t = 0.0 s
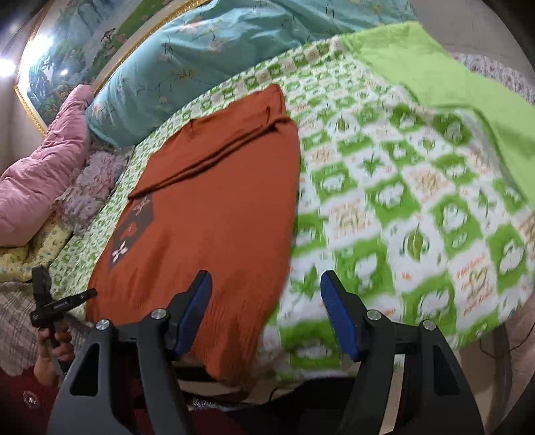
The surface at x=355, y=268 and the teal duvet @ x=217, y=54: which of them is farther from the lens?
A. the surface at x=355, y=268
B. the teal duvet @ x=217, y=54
B
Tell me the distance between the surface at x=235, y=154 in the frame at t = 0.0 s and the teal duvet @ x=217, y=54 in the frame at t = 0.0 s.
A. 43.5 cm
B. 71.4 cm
A
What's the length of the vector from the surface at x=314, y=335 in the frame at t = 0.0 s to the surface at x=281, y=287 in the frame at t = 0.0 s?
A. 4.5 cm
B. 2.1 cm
A
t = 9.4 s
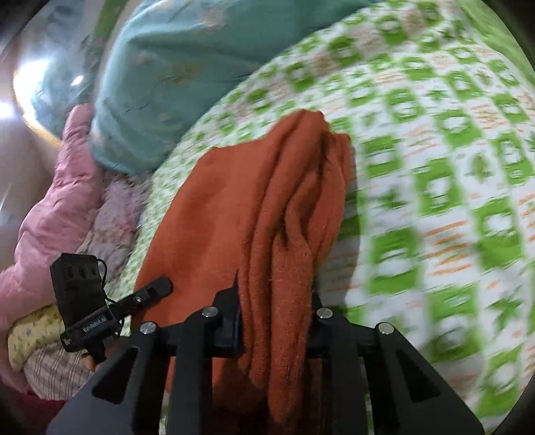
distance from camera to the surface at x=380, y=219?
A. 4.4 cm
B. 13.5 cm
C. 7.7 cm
B
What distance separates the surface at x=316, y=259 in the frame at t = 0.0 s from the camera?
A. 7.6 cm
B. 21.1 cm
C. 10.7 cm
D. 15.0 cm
D
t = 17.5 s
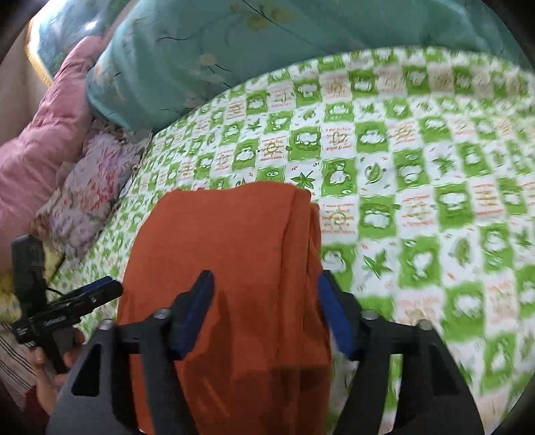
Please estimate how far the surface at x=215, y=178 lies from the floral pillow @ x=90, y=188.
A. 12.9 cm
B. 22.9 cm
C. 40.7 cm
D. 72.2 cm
C
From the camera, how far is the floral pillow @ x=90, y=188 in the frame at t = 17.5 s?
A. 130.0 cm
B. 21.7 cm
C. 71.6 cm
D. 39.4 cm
D
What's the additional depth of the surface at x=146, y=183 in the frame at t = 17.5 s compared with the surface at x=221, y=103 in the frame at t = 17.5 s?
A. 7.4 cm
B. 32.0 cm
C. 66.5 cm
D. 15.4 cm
A
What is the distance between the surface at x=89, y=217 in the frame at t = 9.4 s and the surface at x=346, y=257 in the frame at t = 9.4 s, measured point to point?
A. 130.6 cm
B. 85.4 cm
B
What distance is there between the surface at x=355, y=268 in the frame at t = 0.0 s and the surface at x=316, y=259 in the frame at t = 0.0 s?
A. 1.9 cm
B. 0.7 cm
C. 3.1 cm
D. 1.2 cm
C
